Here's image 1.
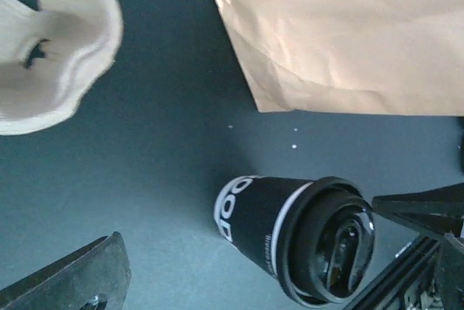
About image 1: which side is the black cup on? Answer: Right.
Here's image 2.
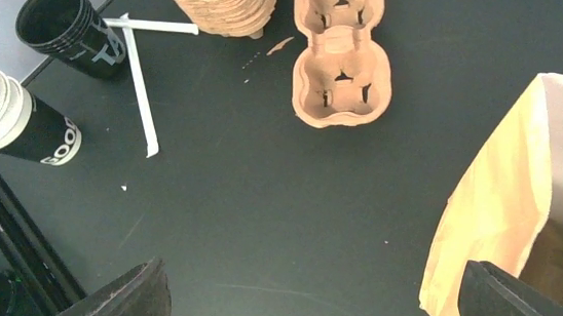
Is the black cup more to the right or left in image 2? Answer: Left.
